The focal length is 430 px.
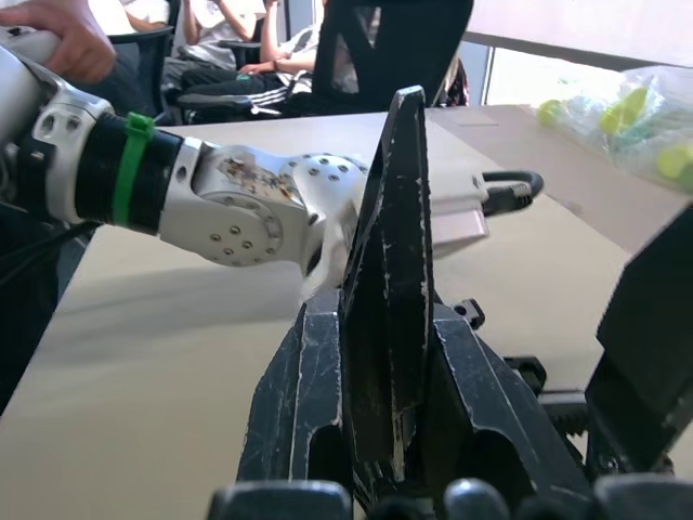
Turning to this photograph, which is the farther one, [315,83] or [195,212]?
[315,83]

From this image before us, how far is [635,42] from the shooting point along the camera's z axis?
0.848 metres

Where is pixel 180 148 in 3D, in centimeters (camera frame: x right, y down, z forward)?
(-8.7, -5.6, 21.6)

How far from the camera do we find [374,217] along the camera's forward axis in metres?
0.074

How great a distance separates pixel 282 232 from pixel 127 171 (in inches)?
3.16

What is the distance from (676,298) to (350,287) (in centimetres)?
7.3

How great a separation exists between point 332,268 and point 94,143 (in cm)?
13.1

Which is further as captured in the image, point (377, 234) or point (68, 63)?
point (68, 63)

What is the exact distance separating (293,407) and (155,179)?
0.183 m

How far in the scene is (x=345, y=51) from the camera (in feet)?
4.114

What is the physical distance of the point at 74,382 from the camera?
0.718ft

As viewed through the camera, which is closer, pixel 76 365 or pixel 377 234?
pixel 377 234

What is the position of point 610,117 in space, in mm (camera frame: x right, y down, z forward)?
(307, -167, 502)

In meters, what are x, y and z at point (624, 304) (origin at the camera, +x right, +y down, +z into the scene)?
(0.069, 0.012, 0.107)

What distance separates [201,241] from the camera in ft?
0.737

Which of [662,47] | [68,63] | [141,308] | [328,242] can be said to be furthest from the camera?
[662,47]

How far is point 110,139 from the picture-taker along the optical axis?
20.3cm

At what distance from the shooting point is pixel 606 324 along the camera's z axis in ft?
0.371

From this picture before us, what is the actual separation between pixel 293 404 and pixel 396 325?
0.070ft

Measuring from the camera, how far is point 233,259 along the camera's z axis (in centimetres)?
23.4

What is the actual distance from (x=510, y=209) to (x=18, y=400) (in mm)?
254

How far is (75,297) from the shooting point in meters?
0.278

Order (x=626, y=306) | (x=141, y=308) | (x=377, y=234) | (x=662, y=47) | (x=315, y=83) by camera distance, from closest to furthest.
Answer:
(x=377, y=234) → (x=626, y=306) → (x=141, y=308) → (x=662, y=47) → (x=315, y=83)
